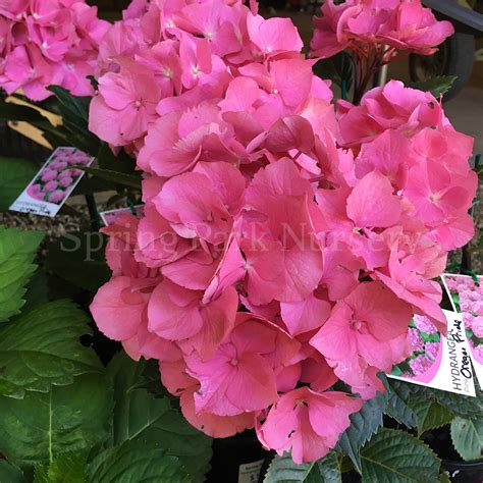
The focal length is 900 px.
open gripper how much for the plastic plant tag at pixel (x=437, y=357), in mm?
57
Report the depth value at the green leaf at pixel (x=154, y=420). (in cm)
68.0
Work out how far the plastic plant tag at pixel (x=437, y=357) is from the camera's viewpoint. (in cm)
57.2
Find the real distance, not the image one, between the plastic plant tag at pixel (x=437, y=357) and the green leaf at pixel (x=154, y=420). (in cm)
22.8
